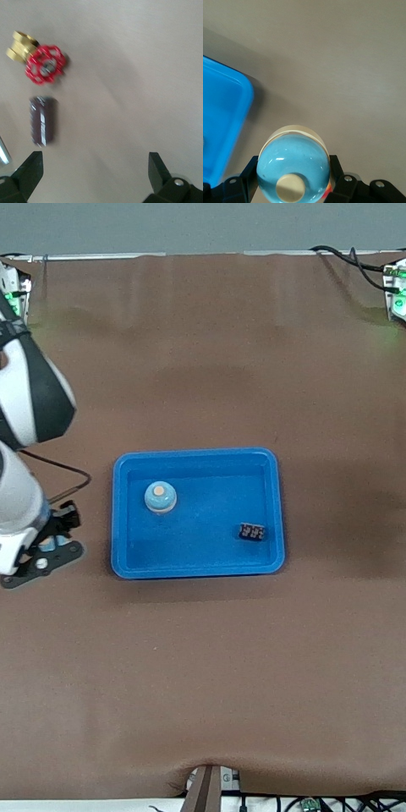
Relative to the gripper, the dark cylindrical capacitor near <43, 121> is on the left.
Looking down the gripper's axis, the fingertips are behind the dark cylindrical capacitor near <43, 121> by 0.07 meters.
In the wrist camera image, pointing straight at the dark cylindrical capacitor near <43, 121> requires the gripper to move up.
